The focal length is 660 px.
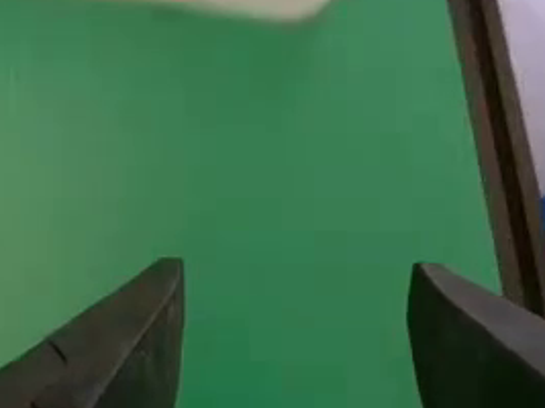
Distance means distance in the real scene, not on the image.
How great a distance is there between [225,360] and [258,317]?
0.052 ft

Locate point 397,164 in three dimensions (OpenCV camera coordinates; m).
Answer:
(0.040, -0.013, 0.221)

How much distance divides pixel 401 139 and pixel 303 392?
88mm

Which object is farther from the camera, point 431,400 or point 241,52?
point 241,52

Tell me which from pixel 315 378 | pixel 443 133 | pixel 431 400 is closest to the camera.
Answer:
pixel 431 400

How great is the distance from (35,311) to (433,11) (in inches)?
6.67

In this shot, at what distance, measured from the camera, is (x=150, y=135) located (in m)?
0.206

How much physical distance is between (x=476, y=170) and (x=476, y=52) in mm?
45

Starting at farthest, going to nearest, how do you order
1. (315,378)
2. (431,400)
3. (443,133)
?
(443,133) > (315,378) > (431,400)

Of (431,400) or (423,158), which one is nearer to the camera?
(431,400)

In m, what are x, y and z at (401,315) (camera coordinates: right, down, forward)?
(0.039, 0.034, 0.208)

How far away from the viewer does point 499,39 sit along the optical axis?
0.243 metres

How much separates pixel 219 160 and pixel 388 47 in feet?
0.243

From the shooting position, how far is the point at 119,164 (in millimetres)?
201

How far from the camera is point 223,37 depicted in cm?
22.0

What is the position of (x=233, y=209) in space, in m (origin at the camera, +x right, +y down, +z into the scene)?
(-0.013, 0.001, 0.205)

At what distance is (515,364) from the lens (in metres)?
0.075

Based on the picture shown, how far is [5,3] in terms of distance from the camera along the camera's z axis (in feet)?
0.680

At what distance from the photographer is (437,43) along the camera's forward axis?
237 millimetres

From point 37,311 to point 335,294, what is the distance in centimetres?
8.9

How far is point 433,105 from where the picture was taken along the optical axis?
23.0 centimetres

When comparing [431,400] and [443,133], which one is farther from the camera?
[443,133]

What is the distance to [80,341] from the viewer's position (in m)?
0.074
